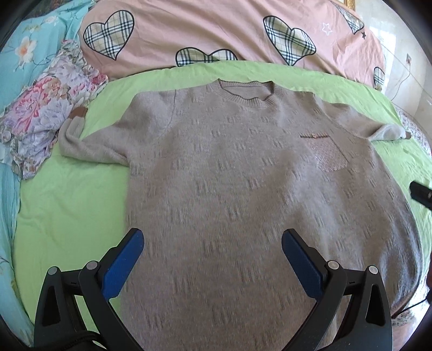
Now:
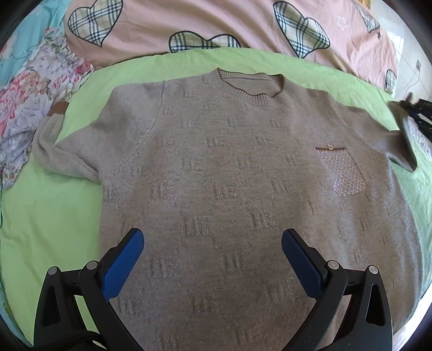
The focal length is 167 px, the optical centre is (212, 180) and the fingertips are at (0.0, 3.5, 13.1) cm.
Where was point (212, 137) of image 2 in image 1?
[215, 130]
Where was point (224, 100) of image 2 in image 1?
[224, 104]
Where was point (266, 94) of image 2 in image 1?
[258, 98]
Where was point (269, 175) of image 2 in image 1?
[260, 154]
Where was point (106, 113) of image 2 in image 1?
[129, 113]
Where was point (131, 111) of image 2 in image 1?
[152, 112]
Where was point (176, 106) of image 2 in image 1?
[187, 109]
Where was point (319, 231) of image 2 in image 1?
[303, 191]
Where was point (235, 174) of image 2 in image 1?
[234, 154]
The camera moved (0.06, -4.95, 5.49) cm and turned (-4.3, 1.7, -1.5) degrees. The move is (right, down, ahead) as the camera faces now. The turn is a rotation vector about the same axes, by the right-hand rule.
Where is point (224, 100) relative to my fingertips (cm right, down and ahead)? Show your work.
Match in image 1: (224, 104)
Lens distortion: too large to triangulate
Estimated depth ≈ 25.0 cm
Right of the camera ≈ 1.9 cm
Down from the camera ≈ -13.2 cm
Offset = (right, down, depth) − fingertips = (1.9, -13.2, 25.0) − (0.0, 3.5, 13.1) = (1.9, -16.7, 11.9) cm
Between the fingers? no
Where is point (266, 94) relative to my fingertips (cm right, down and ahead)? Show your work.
Match in image 1: (258, 98)
Lens distortion: too large to triangulate
Estimated depth ≈ 26.3 cm
Right of the camera ≈ 9.7 cm
Down from the camera ≈ -15.8 cm
Offset = (right, down, depth) − fingertips = (9.7, -15.8, 26.3) − (0.0, 3.5, 13.1) = (9.7, -19.3, 13.2) cm
Between the fingers? no
